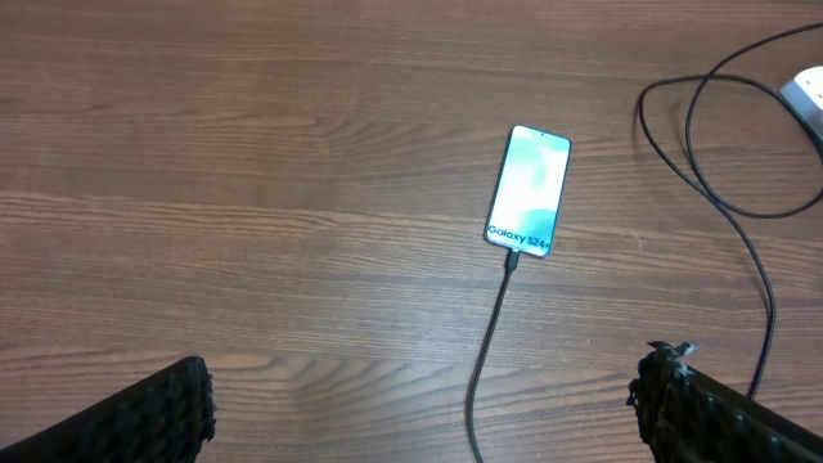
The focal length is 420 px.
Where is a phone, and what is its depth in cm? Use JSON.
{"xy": [521, 223], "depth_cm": 47.7}
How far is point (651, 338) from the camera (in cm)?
45.1
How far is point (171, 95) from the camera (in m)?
0.514
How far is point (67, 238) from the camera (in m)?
0.452
